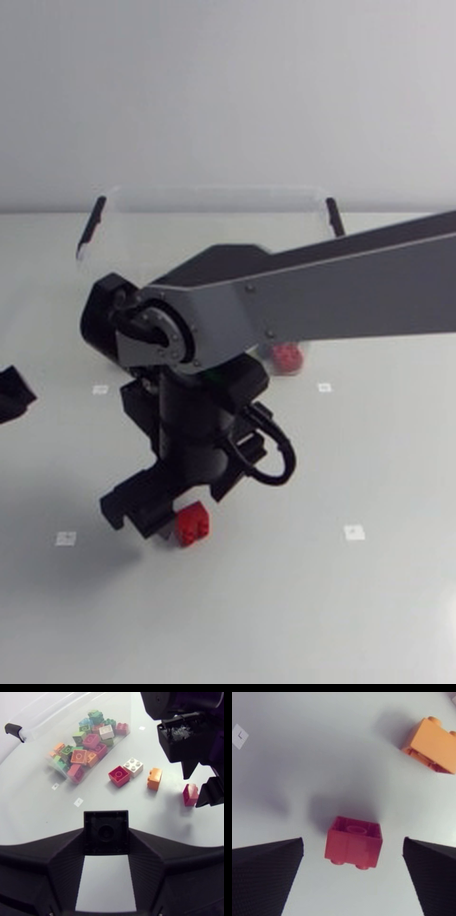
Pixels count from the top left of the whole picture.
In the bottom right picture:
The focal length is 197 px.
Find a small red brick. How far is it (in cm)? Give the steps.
Pixel: (354, 841)
Edges: (327, 838), (380, 848)
Size in the image = √((380 - 327)² + (848 - 838)²) = 54 px
Physical size ≈ 3.1 cm
Depth = focal length × physical size / size in the image = 197 × 3.1 / 54 = 11.3 cm
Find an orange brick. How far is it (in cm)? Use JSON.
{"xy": [438, 744], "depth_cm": 9.9}
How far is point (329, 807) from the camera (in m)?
0.14
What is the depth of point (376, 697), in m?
0.13
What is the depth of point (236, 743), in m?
0.14
